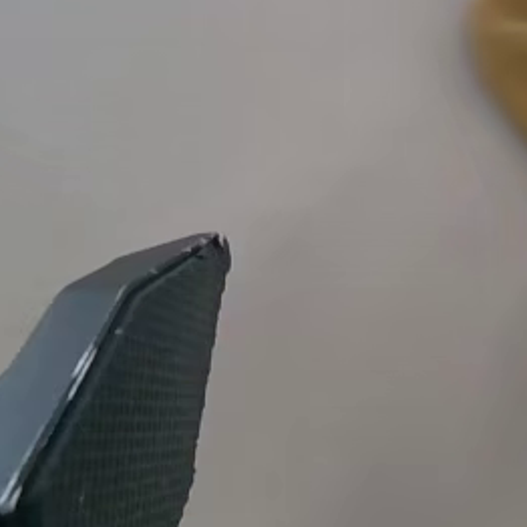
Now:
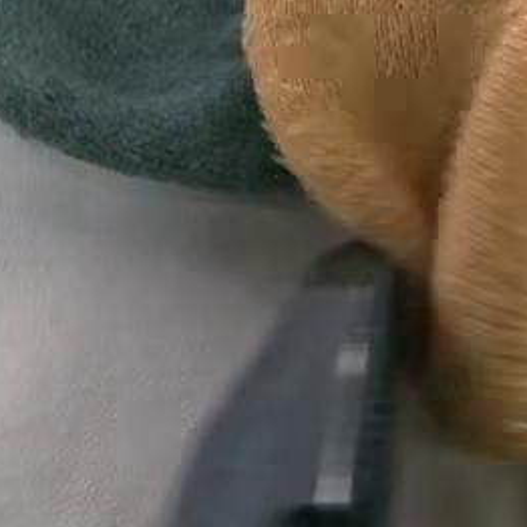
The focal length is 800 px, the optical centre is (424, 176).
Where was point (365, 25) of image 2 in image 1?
out of view
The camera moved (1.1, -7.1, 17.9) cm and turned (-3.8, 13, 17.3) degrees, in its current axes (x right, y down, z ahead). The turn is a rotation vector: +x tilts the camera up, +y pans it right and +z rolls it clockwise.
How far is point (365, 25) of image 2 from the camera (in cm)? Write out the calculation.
Same point in image 1: out of view, so can't triangulate
Depth by eye ~ 8.6 cm
